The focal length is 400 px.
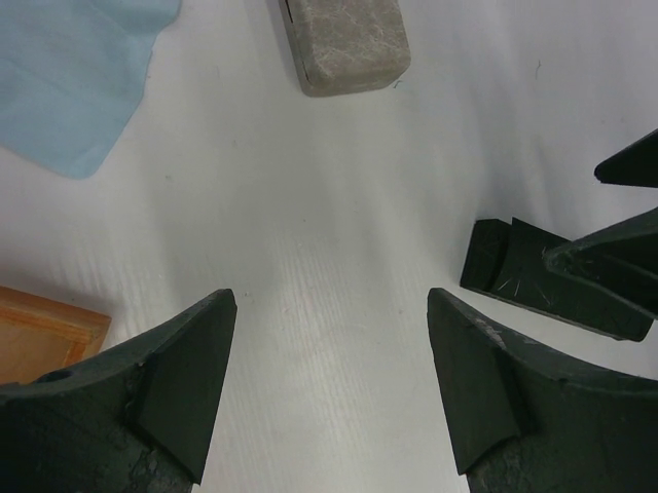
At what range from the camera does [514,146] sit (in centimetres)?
31.5

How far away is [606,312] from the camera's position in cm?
29.6

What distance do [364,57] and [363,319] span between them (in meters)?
0.163

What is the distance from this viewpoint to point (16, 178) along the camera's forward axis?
20.1cm

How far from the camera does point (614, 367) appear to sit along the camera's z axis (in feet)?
1.138

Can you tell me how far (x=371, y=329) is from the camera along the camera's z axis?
0.874ft

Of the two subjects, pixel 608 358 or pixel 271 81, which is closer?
pixel 271 81

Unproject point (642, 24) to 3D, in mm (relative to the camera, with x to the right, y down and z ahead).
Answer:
(289, -209, 374)

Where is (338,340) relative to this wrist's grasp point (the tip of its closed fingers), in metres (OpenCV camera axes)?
(0.005, 0.042, 0.109)

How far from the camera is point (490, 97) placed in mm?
309

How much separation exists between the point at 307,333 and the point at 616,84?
35.5cm

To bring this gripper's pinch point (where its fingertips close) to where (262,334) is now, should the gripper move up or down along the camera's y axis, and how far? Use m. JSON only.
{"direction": "down", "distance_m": 0.034}

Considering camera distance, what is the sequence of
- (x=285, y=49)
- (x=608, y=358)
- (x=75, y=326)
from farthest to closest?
(x=608, y=358) → (x=285, y=49) → (x=75, y=326)

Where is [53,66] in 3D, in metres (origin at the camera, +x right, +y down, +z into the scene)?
(-0.141, -0.090, 0.199)

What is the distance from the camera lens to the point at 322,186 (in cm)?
25.8

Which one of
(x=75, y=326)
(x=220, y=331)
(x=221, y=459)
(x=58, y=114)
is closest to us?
(x=220, y=331)

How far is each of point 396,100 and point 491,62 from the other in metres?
0.095

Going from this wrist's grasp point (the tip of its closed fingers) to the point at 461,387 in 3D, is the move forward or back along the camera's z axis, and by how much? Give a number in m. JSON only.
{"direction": "back", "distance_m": 0.040}

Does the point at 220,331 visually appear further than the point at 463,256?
No

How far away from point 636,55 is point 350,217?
13.07 inches

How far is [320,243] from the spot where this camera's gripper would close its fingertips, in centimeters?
10.9

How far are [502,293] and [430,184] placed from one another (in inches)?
3.52

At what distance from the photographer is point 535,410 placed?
69mm

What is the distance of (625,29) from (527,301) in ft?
0.952

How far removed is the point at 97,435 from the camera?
6.2cm

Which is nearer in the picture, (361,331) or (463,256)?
(361,331)

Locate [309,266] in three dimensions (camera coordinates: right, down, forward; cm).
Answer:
(-1.6, 1.3, 25.4)
